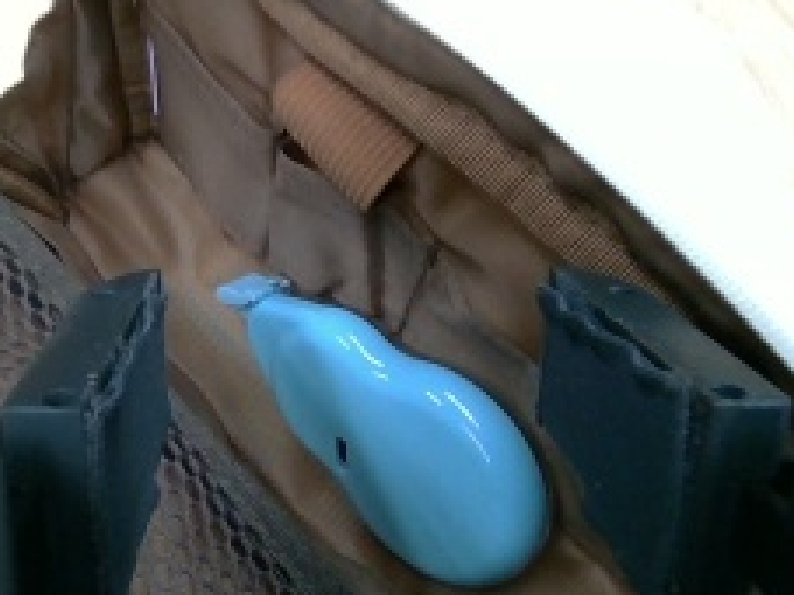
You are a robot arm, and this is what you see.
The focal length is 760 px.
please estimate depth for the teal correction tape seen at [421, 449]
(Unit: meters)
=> Close to 0.151 meters.
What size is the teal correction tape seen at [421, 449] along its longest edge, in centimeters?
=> About 9.3 centimeters, I think.
